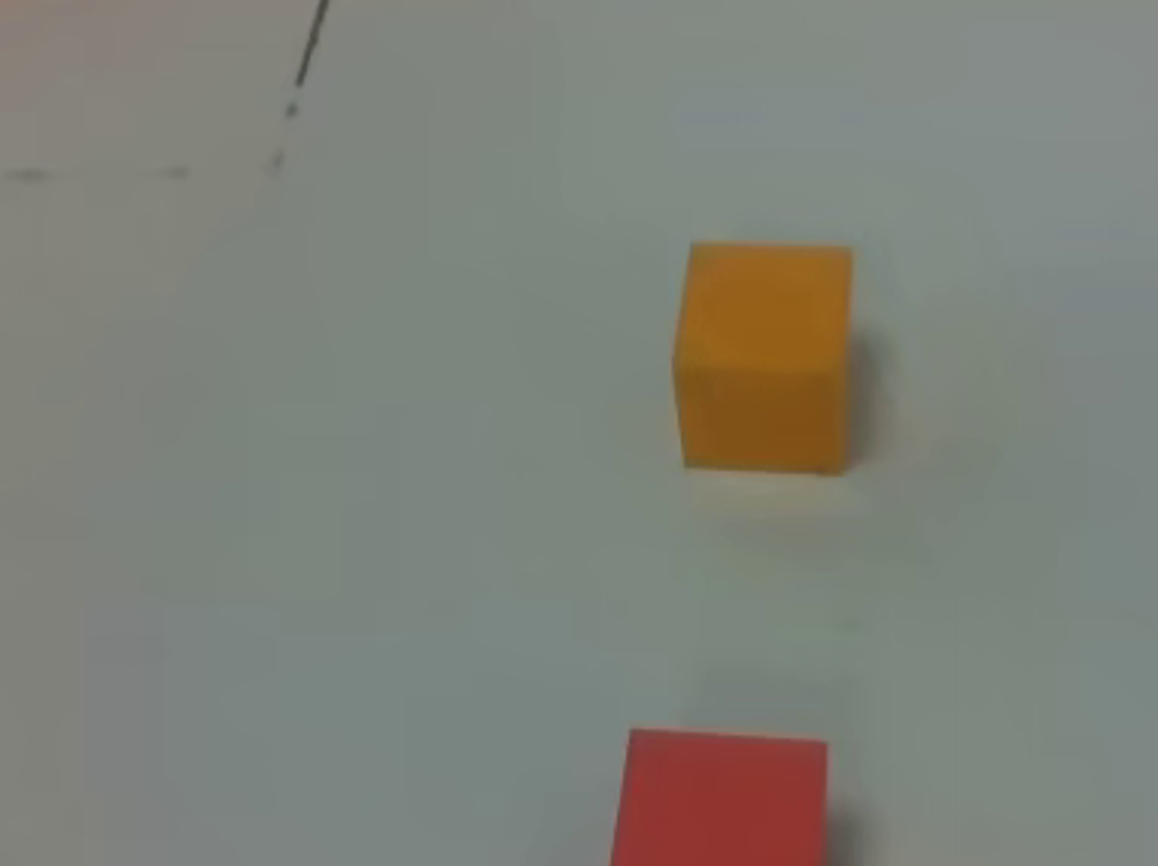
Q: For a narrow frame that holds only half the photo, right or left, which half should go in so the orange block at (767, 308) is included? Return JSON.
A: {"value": "right"}
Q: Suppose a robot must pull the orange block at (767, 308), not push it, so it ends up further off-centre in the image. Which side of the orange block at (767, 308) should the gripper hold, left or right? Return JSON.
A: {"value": "right"}
